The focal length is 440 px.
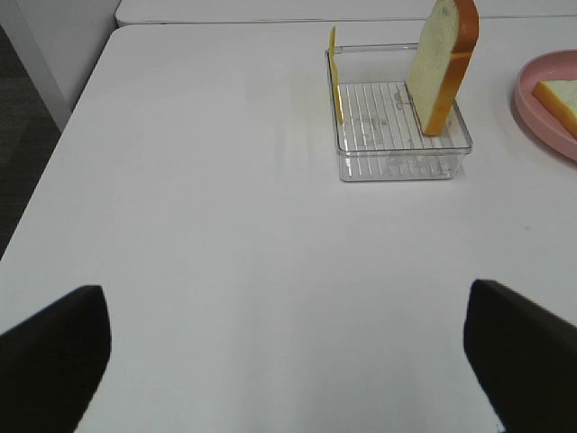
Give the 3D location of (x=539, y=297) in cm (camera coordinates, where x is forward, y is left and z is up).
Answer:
(38.6, -21.7, -8.6)

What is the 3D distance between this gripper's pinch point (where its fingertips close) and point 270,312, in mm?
269

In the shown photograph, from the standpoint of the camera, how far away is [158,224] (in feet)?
1.46

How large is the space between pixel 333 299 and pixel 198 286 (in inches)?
4.71

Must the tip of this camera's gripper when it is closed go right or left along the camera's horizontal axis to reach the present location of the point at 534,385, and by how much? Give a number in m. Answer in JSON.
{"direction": "right", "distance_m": 0.051}

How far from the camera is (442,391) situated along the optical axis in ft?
1.11

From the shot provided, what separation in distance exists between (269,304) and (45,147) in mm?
1446

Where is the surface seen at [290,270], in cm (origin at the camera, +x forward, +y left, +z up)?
(40.7, -0.4, -6.7)

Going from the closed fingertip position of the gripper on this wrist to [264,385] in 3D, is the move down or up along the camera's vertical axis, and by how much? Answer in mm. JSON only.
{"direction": "down", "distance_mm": 112}

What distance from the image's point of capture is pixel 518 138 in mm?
516

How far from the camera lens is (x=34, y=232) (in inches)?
17.33

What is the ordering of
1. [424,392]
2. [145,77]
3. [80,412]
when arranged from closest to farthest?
[80,412]
[424,392]
[145,77]

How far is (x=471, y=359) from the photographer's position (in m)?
0.12

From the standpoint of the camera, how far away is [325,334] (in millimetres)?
367

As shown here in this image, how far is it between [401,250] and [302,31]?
0.40 meters

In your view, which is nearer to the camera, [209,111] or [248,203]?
[248,203]

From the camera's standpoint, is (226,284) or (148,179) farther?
(148,179)

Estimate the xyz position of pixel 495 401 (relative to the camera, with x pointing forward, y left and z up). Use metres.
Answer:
(0.108, -0.050, -0.049)

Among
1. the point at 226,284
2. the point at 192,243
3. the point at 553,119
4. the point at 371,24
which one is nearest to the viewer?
the point at 226,284

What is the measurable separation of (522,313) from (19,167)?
5.536 ft

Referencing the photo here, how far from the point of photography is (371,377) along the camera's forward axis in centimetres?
34.4

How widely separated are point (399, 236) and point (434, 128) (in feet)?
0.50

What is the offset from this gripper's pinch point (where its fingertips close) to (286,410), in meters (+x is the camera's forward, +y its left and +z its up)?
(0.209, 0.000, -0.126)

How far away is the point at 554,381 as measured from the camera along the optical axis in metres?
0.09

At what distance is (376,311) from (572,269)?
0.18 meters

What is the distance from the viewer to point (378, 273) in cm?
40.3

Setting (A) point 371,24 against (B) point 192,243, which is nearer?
(B) point 192,243
